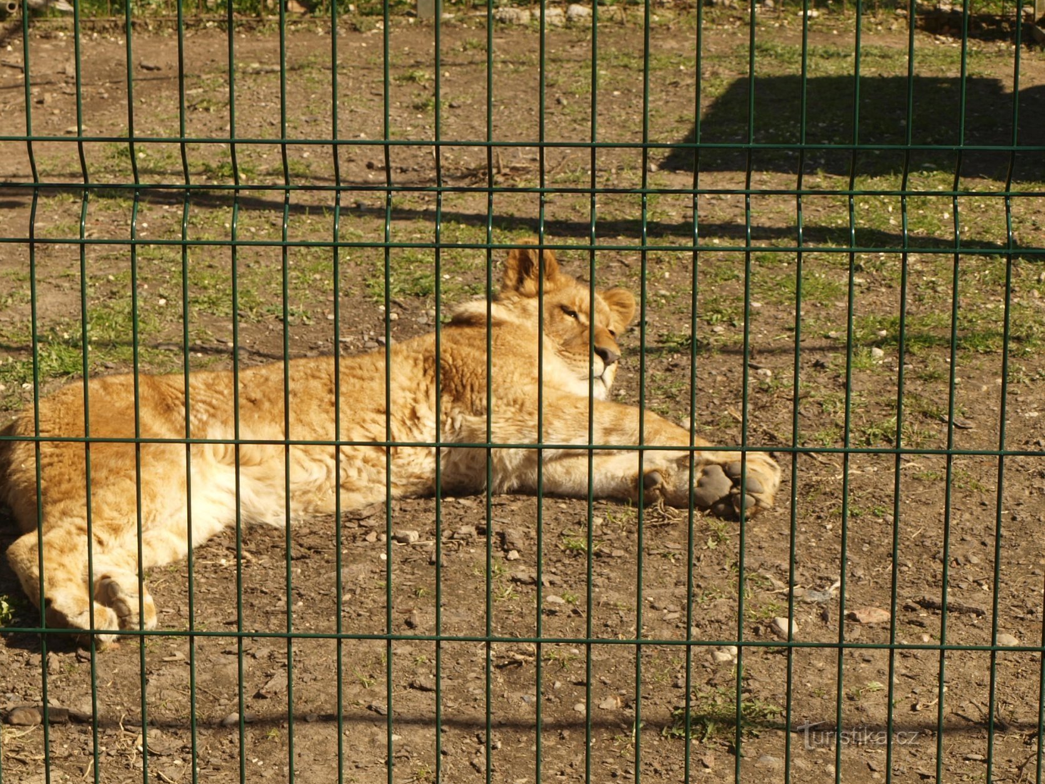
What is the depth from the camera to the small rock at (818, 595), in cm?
642.6
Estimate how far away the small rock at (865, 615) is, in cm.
623.4
